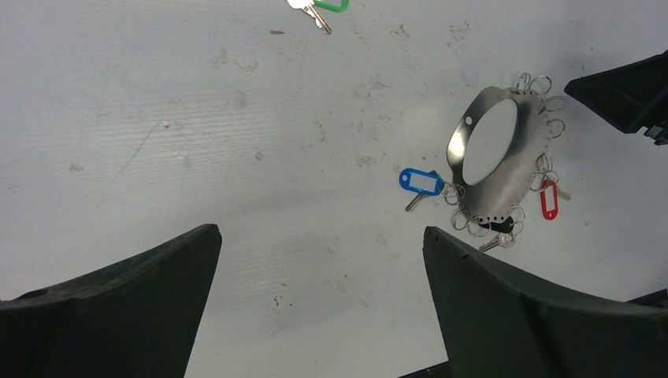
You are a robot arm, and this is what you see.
* **nearer item, the surface at 179,288 vs the surface at 269,168:** surface at 179,288
* **distance camera to the surface at 643,156 (centimeters):** 46.3
* **deeper of the surface at 547,97 and the surface at 266,105:** surface at 547,97
* **the surface at 102,120 distance to camera (centimeters):** 26.0
